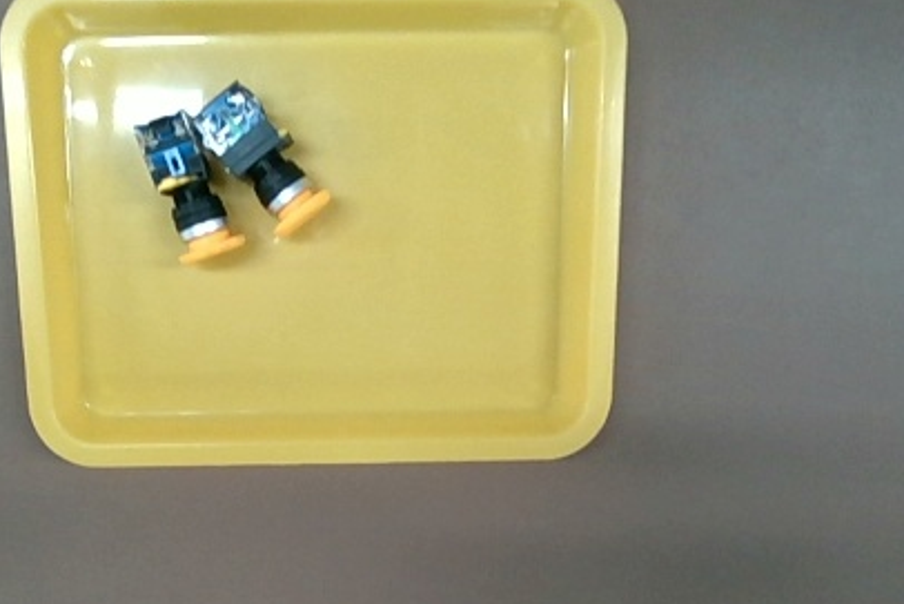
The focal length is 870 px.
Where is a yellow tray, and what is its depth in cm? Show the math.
Position in the image: (435, 322)
Edge pixels: (14, 222), (617, 213)
Size in the image = sqrt((617 - 14)^2 + (222 - 213)^2) = 603 px
True size: about 33.7 cm
Depth = focal length * true size / size in the image = 870 * 33.7 / 603 = 48.6 cm
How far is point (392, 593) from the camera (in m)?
0.544
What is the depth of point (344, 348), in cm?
51.5
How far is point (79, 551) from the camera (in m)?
0.538
